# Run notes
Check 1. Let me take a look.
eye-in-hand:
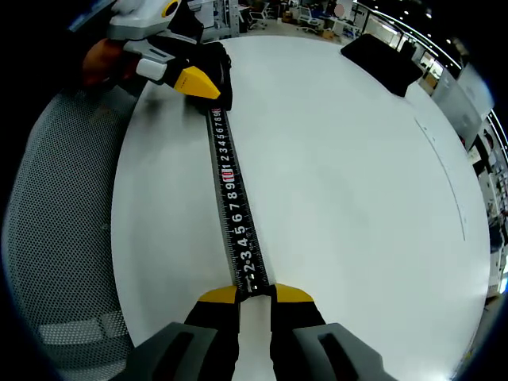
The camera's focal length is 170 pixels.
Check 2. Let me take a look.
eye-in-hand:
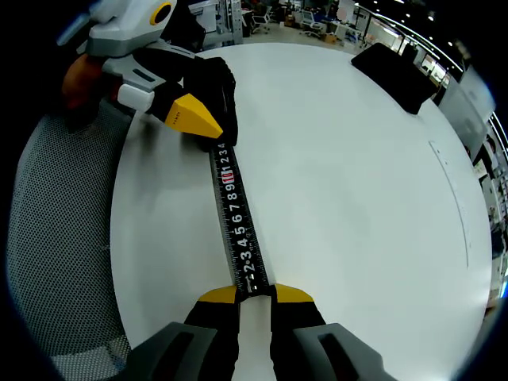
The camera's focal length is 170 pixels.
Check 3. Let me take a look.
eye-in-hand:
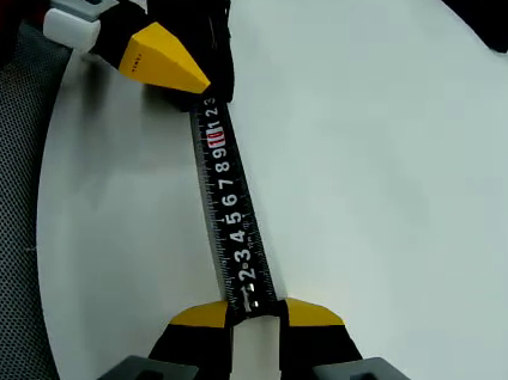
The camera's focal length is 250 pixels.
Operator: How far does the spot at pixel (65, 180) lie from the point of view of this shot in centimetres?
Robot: 14.9 centimetres
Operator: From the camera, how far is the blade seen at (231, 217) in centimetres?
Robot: 12.7 centimetres
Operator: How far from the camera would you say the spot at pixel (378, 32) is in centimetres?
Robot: 19.0 centimetres
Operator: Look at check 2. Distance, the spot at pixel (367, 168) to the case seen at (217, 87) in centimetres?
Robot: 18.6 centimetres
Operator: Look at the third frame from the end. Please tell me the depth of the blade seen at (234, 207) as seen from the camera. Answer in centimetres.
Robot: 12.9 centimetres
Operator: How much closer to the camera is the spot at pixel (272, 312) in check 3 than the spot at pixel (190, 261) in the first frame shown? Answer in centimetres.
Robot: 2.0 centimetres
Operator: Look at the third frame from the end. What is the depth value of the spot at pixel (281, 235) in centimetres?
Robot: 13.9 centimetres
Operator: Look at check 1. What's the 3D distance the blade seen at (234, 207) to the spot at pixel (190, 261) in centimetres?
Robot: 6.1 centimetres
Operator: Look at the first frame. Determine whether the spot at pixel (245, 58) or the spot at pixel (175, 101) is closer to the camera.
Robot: the spot at pixel (175, 101)
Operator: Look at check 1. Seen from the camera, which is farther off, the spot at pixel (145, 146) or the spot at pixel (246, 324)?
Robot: the spot at pixel (145, 146)
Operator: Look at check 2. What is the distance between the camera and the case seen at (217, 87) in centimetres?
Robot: 13.4 centimetres
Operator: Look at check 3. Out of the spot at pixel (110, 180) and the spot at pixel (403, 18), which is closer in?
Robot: the spot at pixel (110, 180)
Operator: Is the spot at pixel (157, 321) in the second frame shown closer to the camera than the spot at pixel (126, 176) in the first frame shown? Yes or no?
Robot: yes
